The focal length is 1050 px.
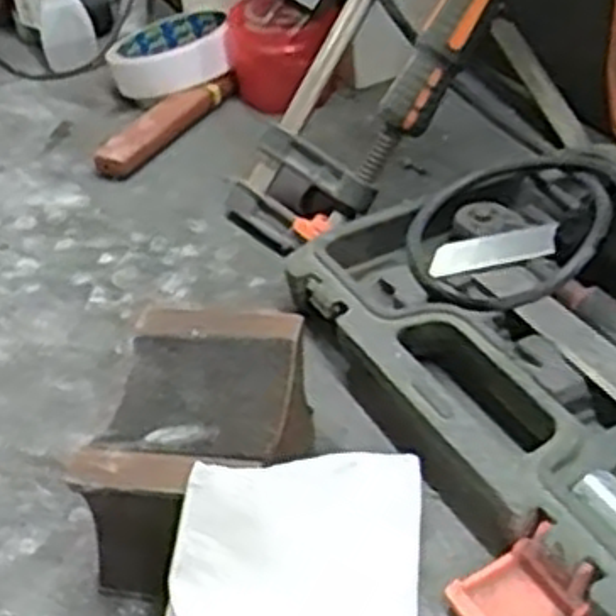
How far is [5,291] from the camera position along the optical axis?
53.1 centimetres

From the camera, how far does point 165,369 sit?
393 millimetres

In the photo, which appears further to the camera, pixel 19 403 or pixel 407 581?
pixel 19 403

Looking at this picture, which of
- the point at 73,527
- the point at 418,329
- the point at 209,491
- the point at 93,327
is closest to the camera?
the point at 209,491

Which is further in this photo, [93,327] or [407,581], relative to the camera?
[93,327]

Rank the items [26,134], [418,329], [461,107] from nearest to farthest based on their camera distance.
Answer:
[418,329], [461,107], [26,134]

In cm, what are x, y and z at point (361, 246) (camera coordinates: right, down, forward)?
(2.6, -2.9, 50.4)

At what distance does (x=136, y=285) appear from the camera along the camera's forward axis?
0.524 m

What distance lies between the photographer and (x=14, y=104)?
0.690 meters

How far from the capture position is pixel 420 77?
0.498 m

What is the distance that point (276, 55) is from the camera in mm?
632

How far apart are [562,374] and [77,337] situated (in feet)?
0.742

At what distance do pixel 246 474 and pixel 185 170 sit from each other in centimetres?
31.5

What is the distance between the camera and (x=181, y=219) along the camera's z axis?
22.34 inches

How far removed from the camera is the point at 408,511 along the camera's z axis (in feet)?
1.149

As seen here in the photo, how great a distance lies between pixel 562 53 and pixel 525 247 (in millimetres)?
249

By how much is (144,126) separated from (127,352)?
0.619ft

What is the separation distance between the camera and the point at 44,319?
0.512 metres

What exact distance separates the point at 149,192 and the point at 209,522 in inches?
11.84

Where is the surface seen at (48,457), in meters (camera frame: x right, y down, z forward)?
(-0.107, 0.062, 0.434)

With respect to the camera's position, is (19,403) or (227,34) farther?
(227,34)

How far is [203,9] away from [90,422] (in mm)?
365

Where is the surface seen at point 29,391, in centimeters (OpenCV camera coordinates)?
(-12.4, 3.7, 47.0)
